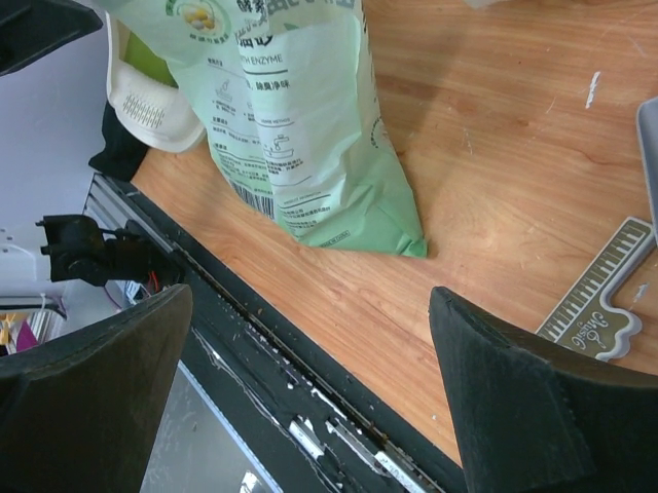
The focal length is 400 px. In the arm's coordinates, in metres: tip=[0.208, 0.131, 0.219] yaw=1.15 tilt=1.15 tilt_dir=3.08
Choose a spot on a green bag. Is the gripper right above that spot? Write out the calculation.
Green bag: pixel (275, 74)
Going straight down, the gripper lands at: (479, 302)
Error right in the image ≈ -0.052 m
Error up in the image ≈ 0.124 m
Image right, in the arm's axes = (cos(yaw), sin(yaw)) = (cos(1.15), sin(1.15)) = (0.408, 0.913)
Image up, in the arm's axes = (-sin(yaw), cos(yaw)) = (-0.913, 0.408)
Move = error right × image right + error up × image up = -0.052 × (0.408, 0.913) + 0.124 × (-0.913, 0.408) = (-0.134, 0.003) m
Goal = tip + move = (0.208, 0.131) + (-0.134, 0.003) = (0.074, 0.134) m
Length of the move = √((-0.134)² + 0.003²) = 0.134 m
Lined up (within 0.02 m)? 0.134 ≥ 0.02, so no
